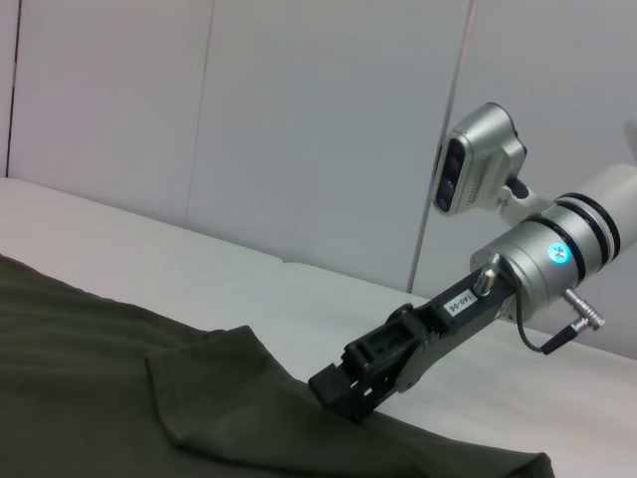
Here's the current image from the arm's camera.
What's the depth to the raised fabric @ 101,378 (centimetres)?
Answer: Approximately 41.4 cm.
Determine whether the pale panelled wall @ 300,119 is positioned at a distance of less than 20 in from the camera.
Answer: Nope.
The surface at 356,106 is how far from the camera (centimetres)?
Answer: Approximately 85.3 cm.
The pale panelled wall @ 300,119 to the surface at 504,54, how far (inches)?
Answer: Approximately 11.6 in.
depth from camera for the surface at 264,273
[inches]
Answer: Approximately 31.9 in.
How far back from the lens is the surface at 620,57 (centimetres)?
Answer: Approximately 71.5 cm.
